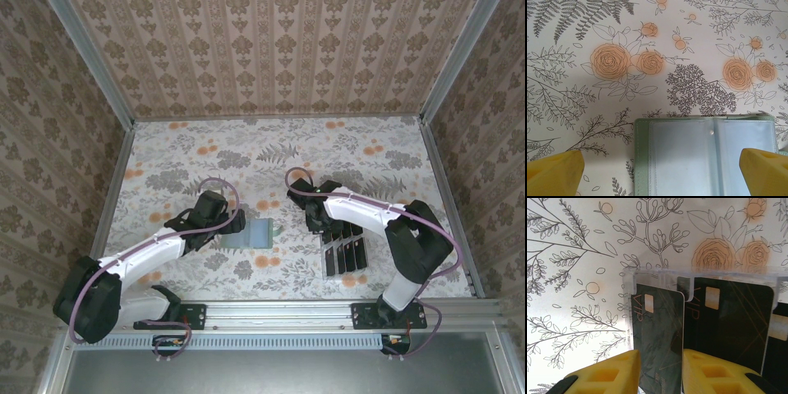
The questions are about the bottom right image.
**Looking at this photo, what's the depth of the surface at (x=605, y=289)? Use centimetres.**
11.6 cm

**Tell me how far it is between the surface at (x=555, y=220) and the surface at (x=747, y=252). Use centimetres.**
14.7 cm

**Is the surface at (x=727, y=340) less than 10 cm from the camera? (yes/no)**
Yes

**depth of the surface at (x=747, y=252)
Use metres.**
0.136 m

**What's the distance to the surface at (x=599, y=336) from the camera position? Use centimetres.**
12.3 cm

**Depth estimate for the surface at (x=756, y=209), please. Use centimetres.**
12.9 cm

